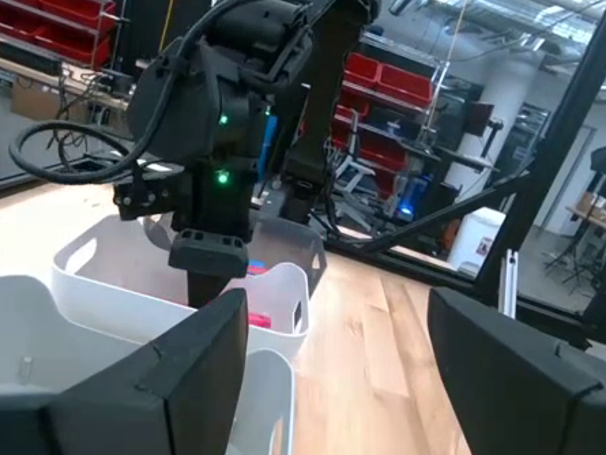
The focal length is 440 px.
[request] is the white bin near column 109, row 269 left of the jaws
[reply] Yes
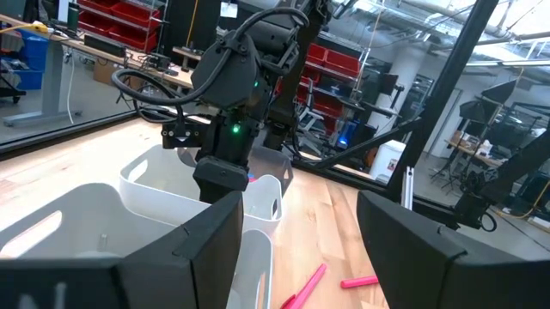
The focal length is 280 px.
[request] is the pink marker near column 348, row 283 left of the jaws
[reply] No
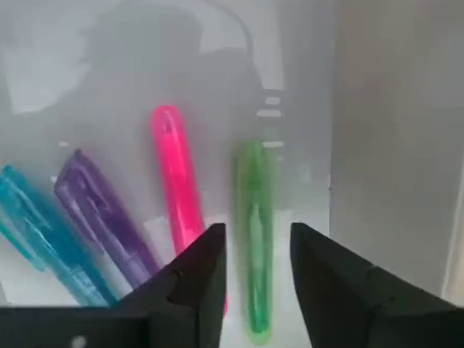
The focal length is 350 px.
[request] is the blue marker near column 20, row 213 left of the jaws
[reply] Yes
